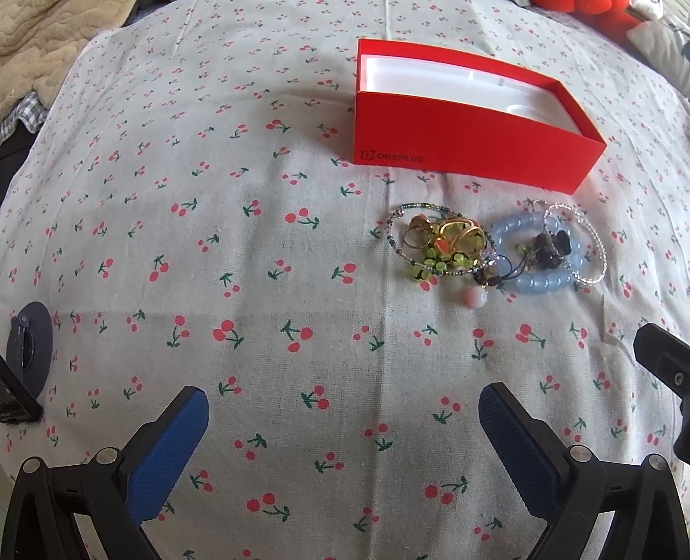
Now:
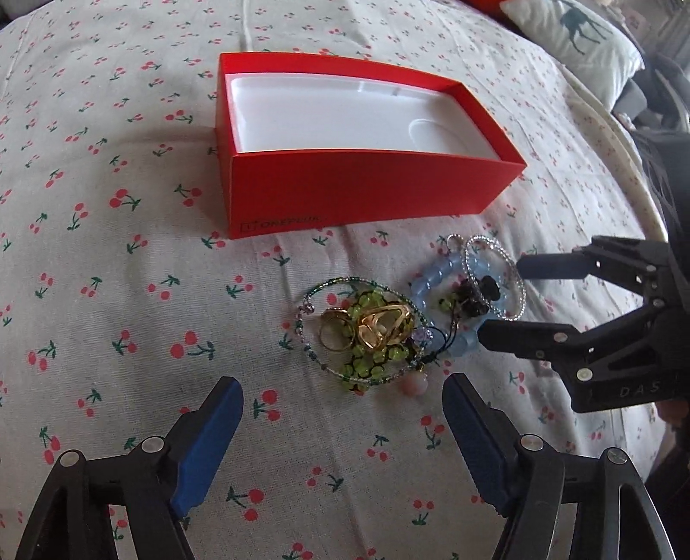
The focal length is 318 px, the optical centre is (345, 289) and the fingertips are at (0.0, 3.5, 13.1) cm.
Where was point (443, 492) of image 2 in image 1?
[474, 402]
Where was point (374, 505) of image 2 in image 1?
[404, 381]
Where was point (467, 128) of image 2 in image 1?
[563, 119]
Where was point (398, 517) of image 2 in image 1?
[422, 403]
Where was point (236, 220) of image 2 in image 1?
[358, 147]
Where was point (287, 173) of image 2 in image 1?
[399, 113]
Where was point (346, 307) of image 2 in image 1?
[432, 224]
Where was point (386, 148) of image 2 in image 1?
[480, 106]
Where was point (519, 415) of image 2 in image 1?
[572, 364]
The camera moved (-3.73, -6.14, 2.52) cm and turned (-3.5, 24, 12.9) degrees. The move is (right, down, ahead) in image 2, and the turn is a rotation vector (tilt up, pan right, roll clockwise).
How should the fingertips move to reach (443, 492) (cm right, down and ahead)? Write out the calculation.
Same point in image 1: (474, 402)
Lens distortion: too large to triangulate
Estimated depth ≈ 12.5 cm
Right of the camera ≈ 4.7 cm
Down from the camera ≈ 9.7 cm
Offset = (right, down, depth) - fingertips = (4.7, 9.7, 12.5) - (0.0, 3.5, 13.1) = (4.7, 6.2, -0.6) cm
Is that point where the fingertips would close? no
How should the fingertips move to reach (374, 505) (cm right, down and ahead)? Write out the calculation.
Same point in image 1: (404, 381)
Lens distortion: too large to triangulate
Estimated depth ≈ 11.6 cm
Right of the camera ≈ 1.3 cm
Down from the camera ≈ 9.5 cm
Offset = (right, down, depth) - fingertips = (1.3, 9.5, 11.6) - (0.0, 3.5, 13.1) = (1.3, 6.0, -1.5) cm
Is that point where the fingertips would close? no
